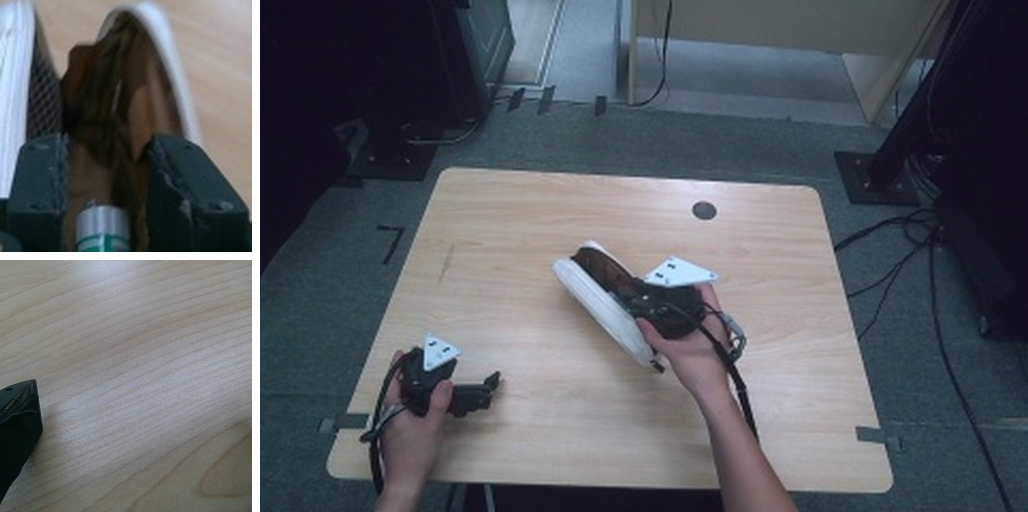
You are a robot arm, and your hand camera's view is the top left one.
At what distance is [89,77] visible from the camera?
0.242 metres

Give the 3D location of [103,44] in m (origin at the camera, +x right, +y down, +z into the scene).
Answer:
(-0.012, -0.039, 0.229)

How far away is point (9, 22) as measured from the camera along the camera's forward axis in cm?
18.2

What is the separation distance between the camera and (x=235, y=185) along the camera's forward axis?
0.267 meters

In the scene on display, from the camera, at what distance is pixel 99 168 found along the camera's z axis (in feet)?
0.828

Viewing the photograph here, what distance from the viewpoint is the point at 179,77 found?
0.155 metres

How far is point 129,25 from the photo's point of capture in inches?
8.13

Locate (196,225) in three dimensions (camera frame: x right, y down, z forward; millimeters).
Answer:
(11, 16, 77)

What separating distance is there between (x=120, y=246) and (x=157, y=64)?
7.7cm

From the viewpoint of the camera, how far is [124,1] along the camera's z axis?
39.4cm

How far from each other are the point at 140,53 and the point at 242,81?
158 millimetres

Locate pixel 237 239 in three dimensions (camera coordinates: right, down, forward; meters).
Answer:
(0.018, 0.018, 0.077)

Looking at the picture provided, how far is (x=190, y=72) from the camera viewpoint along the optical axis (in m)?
0.333

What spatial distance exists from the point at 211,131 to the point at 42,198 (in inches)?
8.93

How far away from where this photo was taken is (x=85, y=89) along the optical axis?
24.6 centimetres

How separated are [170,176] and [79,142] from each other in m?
0.175
